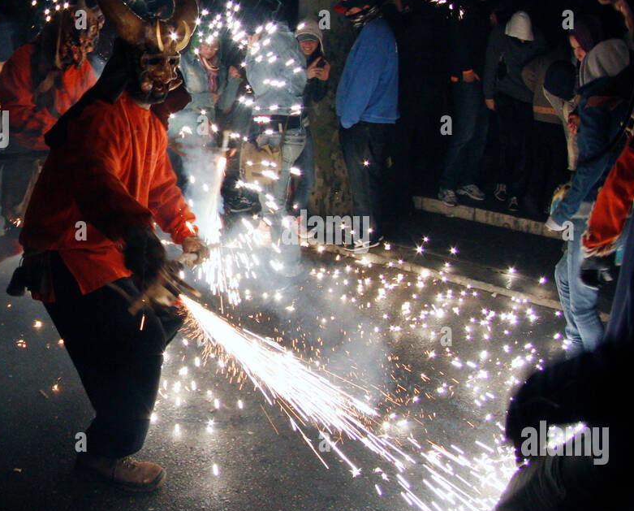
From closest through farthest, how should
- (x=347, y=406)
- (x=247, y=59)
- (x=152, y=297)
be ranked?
(x=152, y=297)
(x=347, y=406)
(x=247, y=59)

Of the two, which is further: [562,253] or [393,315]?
[562,253]

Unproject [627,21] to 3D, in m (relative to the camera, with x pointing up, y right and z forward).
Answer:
(0.76, 1.00, 2.39)

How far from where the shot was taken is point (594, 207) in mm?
4159

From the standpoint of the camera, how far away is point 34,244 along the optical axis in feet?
12.9

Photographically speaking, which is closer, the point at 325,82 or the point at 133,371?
the point at 133,371

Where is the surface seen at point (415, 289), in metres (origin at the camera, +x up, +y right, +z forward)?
(-0.33, 0.95, 7.13)

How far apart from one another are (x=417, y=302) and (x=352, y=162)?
222cm

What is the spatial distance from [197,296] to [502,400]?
2.40 metres

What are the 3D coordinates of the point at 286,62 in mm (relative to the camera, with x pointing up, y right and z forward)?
(1985, -315, 7648)

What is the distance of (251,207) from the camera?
8169 millimetres

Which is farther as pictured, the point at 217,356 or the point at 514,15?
the point at 514,15

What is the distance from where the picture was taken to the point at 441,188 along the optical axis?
940 cm

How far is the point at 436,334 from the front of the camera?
6.11 metres

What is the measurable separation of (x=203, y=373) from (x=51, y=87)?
2.83m

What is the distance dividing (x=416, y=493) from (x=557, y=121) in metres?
5.92

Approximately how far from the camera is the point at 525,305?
6.67m

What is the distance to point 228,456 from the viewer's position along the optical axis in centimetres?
447

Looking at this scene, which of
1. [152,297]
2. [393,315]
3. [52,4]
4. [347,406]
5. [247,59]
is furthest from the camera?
[52,4]

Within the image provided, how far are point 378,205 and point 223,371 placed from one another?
3.53 metres

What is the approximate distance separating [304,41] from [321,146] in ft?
4.28

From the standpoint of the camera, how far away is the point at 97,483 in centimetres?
421

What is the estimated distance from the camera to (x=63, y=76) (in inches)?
251
